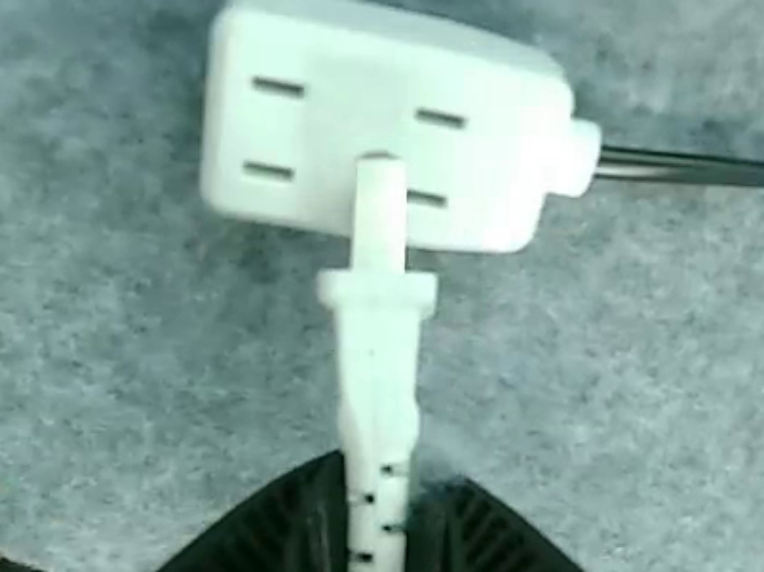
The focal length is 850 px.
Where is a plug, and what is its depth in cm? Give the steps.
Pixel: (324, 80)
Opposite edges: (208, 91), (594, 164)
Apparent span = √((594 - 208)² + (164 - 91)²) = 393 px
Physical span ≈ 5.5 cm
Distance from the camera = focal length · physical span / apparent span = 850 · 5.5 / 393 = 11.9 cm
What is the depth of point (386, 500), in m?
0.12
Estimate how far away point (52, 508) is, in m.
0.17
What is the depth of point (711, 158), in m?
0.14
